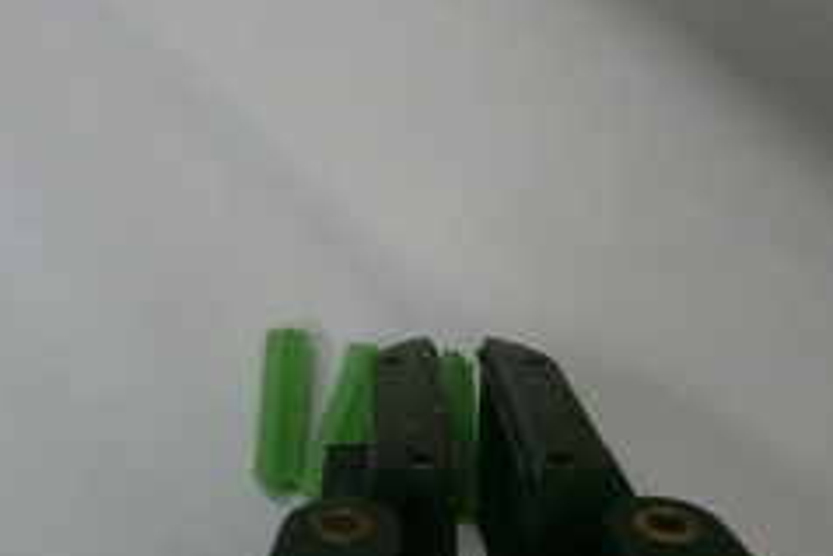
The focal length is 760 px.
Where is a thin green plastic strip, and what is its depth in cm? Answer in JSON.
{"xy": [285, 351], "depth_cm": 11.9}
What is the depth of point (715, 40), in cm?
13.1
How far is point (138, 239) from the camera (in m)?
0.13
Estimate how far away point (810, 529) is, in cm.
10.9
